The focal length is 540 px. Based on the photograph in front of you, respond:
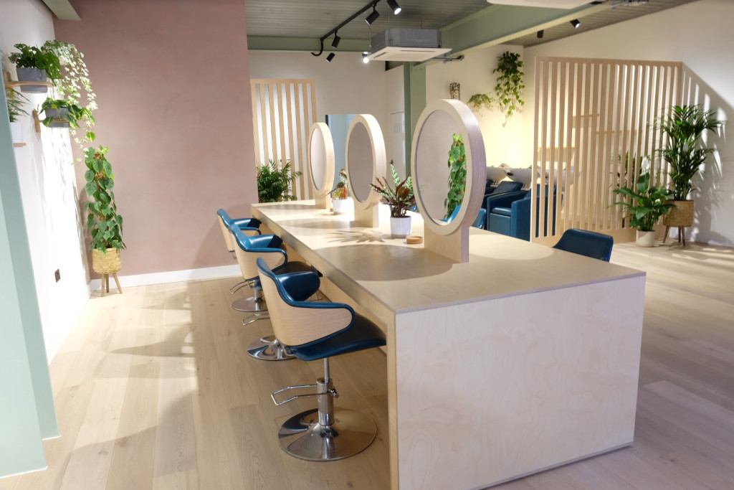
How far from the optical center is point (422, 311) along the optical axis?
6.31 ft

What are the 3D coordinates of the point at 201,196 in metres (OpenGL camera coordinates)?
(-1.73, 0.51, -5.67)

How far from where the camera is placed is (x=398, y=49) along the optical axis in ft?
19.1

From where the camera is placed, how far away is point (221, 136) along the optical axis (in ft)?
18.5

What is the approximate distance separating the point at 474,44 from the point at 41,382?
701 centimetres

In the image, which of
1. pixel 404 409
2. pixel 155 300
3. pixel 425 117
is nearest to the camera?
pixel 404 409

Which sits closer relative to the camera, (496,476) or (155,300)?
(496,476)

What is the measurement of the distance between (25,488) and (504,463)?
2.03m

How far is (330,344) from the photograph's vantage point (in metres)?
2.30

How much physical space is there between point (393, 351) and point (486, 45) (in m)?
6.76

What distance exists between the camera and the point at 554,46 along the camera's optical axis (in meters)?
9.47

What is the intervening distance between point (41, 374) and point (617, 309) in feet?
8.63

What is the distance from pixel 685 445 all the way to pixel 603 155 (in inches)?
203

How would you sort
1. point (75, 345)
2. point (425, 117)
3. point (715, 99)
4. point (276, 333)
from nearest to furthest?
1. point (276, 333)
2. point (425, 117)
3. point (75, 345)
4. point (715, 99)

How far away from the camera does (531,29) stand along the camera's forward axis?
6.39 m

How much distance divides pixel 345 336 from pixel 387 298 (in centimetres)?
44

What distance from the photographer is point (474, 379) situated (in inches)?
81.5

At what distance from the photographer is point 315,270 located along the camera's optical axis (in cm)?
376

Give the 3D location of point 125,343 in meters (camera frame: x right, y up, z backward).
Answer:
(-1.79, -0.73, -4.01)

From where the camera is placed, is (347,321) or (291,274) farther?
(291,274)

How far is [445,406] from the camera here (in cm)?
204

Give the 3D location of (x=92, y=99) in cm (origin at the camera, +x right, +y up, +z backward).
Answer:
(-256, 136, -505)

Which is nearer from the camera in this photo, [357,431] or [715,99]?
[357,431]
